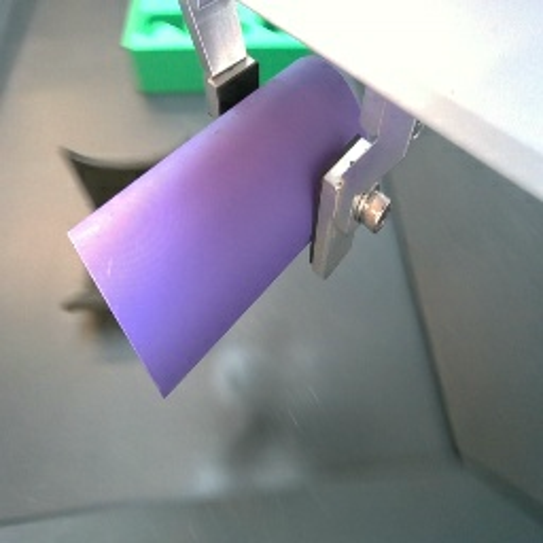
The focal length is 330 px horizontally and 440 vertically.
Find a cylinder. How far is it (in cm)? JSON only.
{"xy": [181, 253], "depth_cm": 9.7}
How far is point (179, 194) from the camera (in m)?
0.102
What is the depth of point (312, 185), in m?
0.118
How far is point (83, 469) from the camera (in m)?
0.269
